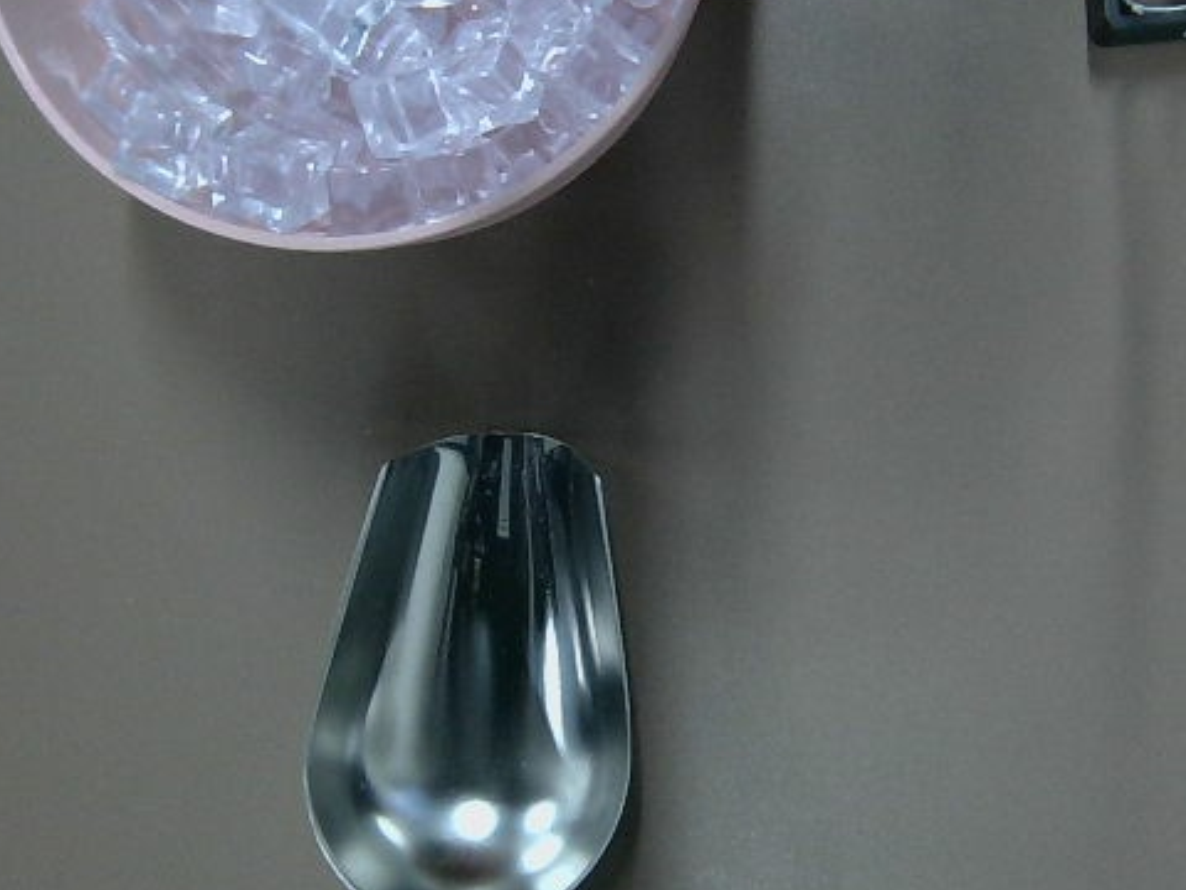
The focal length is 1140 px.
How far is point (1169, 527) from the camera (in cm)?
35.9
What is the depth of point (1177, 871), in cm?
35.7
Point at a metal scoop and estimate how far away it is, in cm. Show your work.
Position in the image: (465, 767)
Opposite edges: (312, 734), (628, 734)
Size in pixels = 628 - 312 = 316 px
Actual size ≈ 9.5 cm
Distance = focal length × actual size / size in pixels = 1140 × 9.5 / 316 = 34.3 cm
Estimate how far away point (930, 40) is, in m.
0.37
